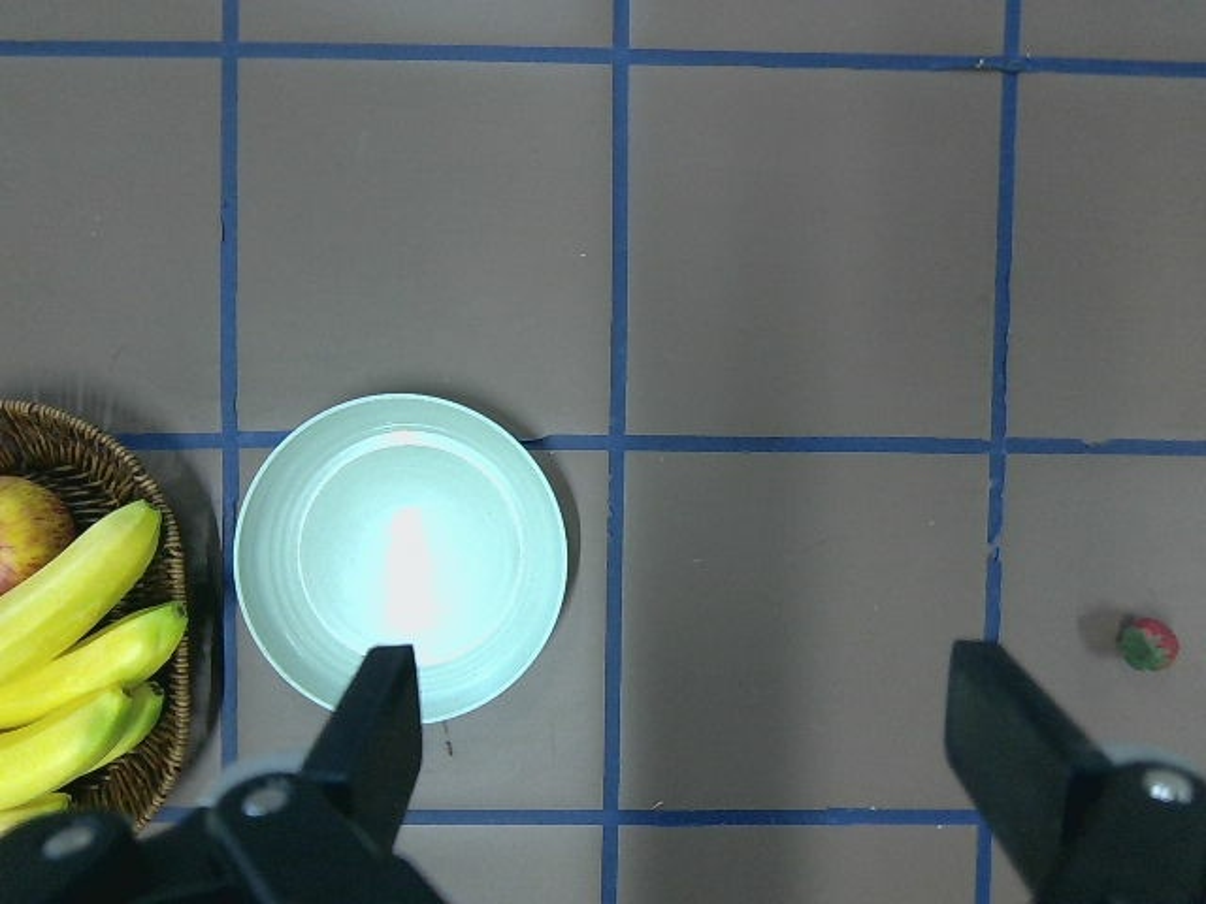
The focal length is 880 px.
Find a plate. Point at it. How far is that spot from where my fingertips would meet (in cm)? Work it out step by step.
Where the fingertips would meet: pixel (681, 662), depth ≈ 15.9 cm
Plate: pixel (400, 522), depth ≈ 53.5 cm
Forward = object depth − fingertip depth = 53.5 − 15.9 = 37.6 cm
Right of the fingertips ≈ -14.4 cm
Down from the fingertips ≈ 0.6 cm
Straight-line distance = √(forward² + right² + down²) = √(37.6² + (-14.4)² + 0.6²) = 40.3 cm
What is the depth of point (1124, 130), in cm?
53.7
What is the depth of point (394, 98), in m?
0.529
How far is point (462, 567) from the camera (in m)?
0.537
